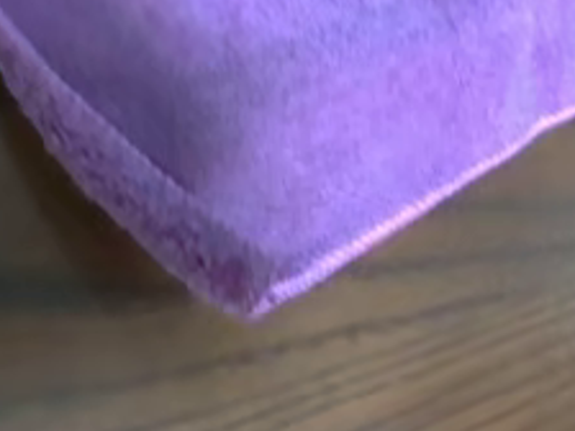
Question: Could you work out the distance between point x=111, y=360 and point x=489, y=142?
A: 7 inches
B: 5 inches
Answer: B

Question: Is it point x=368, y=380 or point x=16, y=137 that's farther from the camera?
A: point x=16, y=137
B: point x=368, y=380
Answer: B

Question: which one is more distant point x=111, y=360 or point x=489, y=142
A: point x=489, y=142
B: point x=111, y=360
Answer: A

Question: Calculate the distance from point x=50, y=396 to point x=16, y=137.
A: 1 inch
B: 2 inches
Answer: B

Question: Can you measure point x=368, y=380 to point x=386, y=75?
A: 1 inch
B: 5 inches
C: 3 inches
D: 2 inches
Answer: C

